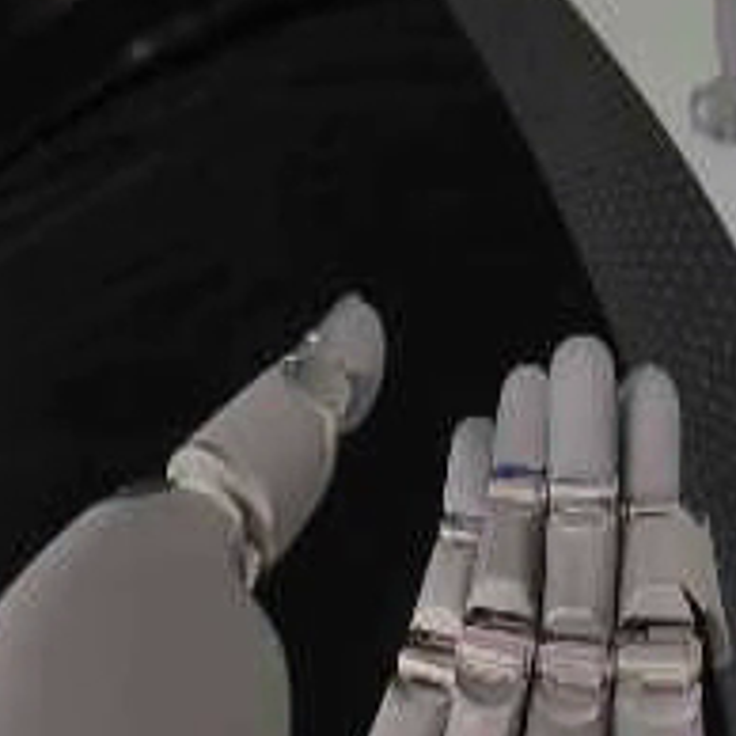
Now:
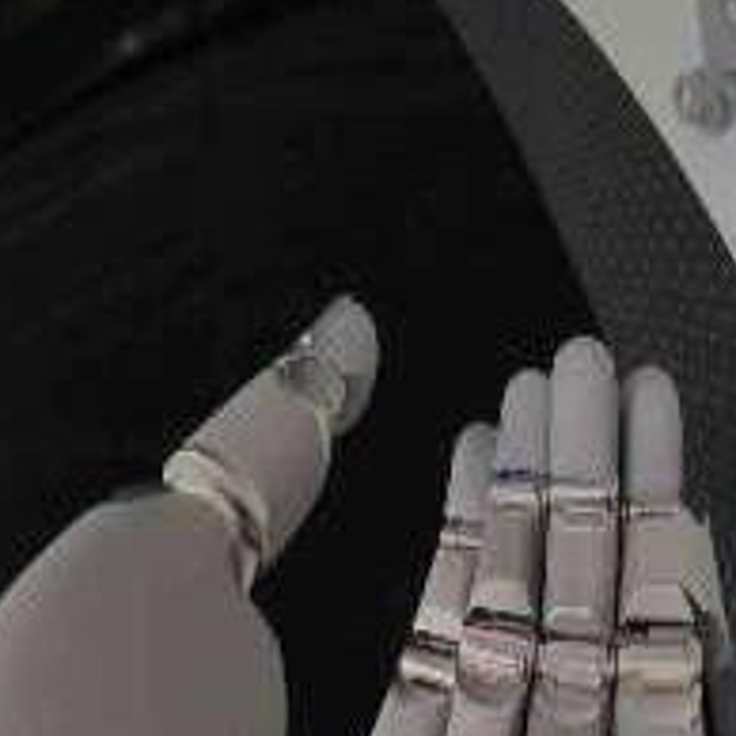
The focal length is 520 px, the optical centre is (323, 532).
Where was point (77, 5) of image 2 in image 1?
[88, 11]
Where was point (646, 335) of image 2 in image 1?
[661, 343]
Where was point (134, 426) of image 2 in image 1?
[143, 426]
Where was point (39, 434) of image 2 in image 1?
[52, 436]
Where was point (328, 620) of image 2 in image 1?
[340, 624]
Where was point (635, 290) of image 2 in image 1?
[648, 297]
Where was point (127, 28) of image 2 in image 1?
[140, 33]
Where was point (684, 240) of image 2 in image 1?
[698, 249]
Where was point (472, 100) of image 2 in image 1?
[483, 104]
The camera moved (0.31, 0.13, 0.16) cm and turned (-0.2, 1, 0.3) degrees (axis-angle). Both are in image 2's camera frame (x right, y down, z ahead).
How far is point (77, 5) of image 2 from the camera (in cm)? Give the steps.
Match in image 1: (88, 11)
Lens distortion: too large to triangulate
Estimated depth ≈ 71.1 cm
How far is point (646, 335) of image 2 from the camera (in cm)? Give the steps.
Match in image 1: (661, 343)
Lens distortion: too large to triangulate
Estimated depth ≈ 24.6 cm
